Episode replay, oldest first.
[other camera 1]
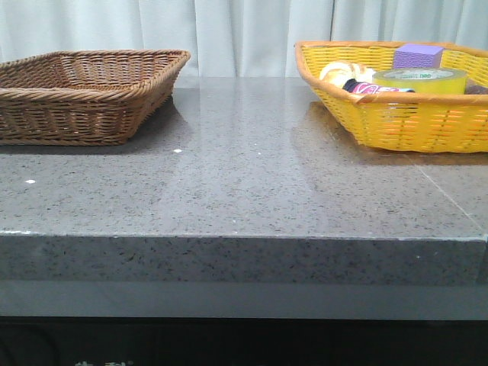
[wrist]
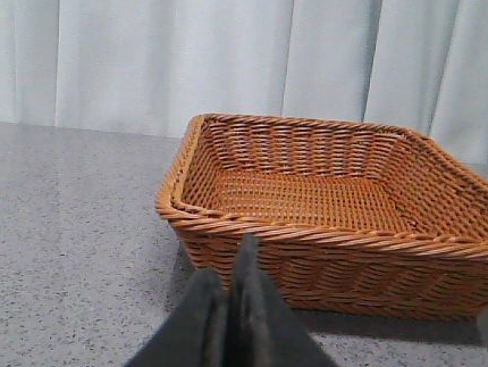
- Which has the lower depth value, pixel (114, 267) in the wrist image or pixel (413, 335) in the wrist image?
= pixel (413, 335) in the wrist image
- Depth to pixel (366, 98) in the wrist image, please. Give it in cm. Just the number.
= 78.1
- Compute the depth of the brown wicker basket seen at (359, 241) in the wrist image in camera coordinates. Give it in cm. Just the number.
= 29.6
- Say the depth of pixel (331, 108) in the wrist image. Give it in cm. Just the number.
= 78.2
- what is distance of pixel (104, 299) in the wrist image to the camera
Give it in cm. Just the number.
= 34.1
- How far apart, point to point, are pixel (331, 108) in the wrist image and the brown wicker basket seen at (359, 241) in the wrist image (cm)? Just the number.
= 50.8
